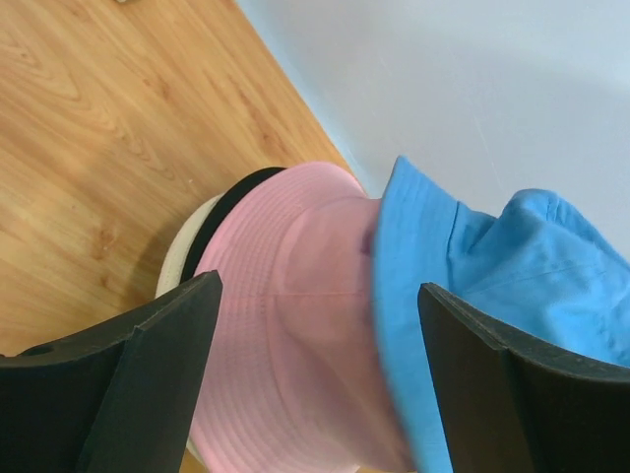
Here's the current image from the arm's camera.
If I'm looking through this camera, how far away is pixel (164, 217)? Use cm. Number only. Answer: 35.4
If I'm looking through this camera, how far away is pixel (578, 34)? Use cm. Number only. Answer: 53.6
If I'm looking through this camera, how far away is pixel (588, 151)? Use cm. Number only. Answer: 66.8
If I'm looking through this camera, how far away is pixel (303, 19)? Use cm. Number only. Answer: 57.5
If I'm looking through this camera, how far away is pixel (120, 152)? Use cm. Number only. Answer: 33.2
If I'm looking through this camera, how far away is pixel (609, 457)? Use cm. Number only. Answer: 5.6
